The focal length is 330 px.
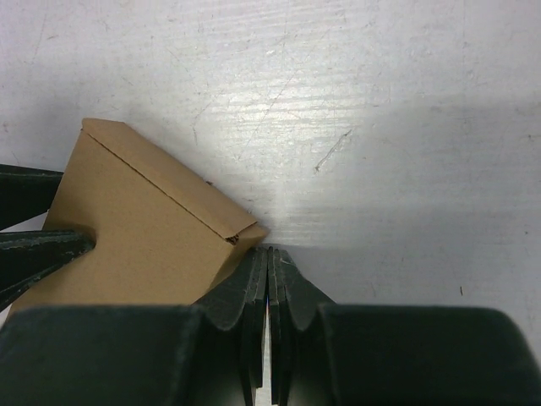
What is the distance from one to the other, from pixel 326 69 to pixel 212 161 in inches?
2.45

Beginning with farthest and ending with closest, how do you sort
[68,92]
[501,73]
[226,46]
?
[68,92] → [226,46] → [501,73]

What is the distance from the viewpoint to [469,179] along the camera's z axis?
0.12 meters

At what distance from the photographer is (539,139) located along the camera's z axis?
115 millimetres

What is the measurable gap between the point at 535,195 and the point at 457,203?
25 mm

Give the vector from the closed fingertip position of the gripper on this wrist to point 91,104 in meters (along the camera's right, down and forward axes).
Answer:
(-0.085, -0.067, 0.015)

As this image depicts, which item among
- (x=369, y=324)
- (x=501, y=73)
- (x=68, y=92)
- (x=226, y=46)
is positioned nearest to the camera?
(x=369, y=324)

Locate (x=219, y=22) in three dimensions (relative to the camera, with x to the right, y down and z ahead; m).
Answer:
(-0.021, -0.076, 0.139)

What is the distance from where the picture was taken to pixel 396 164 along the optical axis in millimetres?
129

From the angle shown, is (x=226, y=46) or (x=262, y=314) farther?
(x=226, y=46)

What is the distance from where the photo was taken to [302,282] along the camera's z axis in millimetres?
98

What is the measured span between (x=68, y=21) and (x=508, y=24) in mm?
186

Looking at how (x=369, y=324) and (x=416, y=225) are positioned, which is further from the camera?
(x=416, y=225)

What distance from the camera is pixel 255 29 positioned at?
0.14 m

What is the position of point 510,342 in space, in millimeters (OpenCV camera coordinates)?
(22, 13, 30)

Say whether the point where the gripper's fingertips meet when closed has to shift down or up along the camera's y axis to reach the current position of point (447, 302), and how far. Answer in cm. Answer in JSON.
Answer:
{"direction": "down", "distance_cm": 2.2}

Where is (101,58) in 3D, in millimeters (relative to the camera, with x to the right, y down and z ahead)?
(-81, -69, 158)

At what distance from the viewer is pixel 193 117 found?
150 mm

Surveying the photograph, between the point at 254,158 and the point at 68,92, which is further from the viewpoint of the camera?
the point at 68,92

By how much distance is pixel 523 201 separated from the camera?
11.9cm

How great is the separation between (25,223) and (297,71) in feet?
0.57

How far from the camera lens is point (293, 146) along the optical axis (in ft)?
0.46

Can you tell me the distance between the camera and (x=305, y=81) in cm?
13.4

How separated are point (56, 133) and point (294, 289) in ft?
0.51

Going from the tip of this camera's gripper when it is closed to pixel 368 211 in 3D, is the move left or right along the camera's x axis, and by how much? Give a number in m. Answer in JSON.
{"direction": "right", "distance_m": 0.043}

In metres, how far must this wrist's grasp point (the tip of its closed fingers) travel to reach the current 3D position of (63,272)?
0.09
